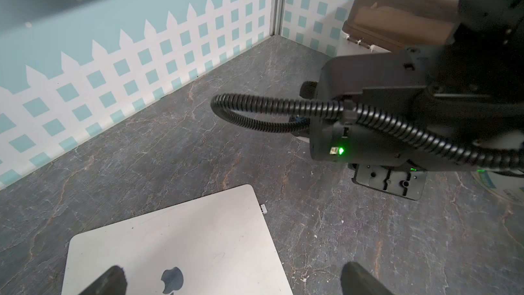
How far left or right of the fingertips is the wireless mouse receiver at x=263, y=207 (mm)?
Roughly 53 millimetres to the right for the wireless mouse receiver at x=263, y=207.
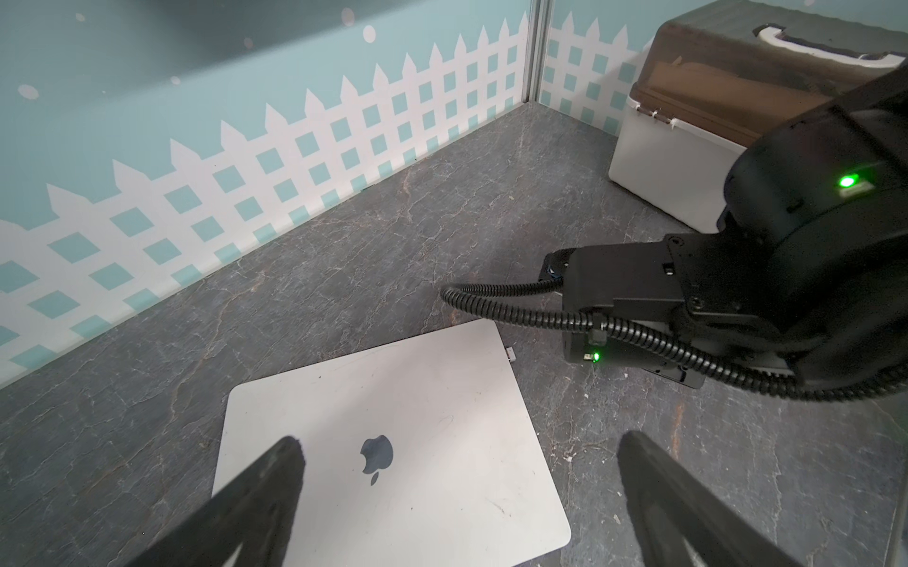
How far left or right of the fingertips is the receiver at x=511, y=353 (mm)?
Roughly 62 millimetres to the right for the receiver at x=511, y=353.
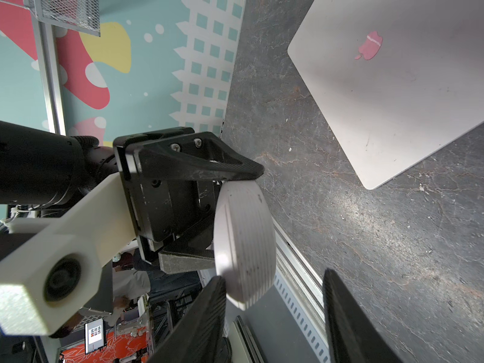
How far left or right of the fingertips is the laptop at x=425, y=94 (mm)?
Roughly 178 millimetres to the right for the laptop at x=425, y=94.
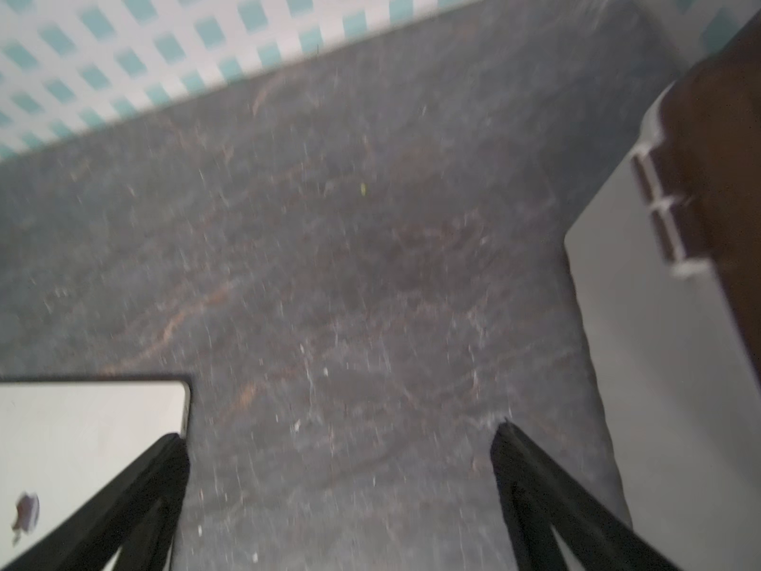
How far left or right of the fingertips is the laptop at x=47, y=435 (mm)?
Roughly 298 millimetres to the left for the laptop at x=47, y=435.
